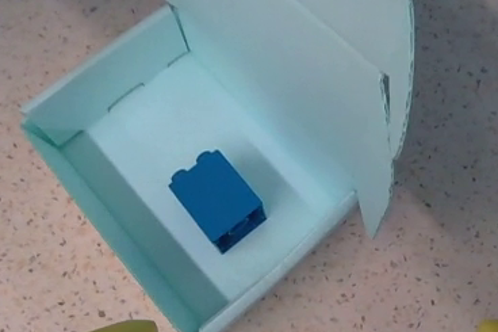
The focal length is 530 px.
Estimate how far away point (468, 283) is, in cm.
28.1
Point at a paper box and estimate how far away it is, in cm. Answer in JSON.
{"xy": [274, 63], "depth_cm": 23.4}
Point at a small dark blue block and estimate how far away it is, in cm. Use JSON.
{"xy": [211, 190], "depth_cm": 26.7}
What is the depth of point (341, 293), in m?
0.280
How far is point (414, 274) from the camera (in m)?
0.284
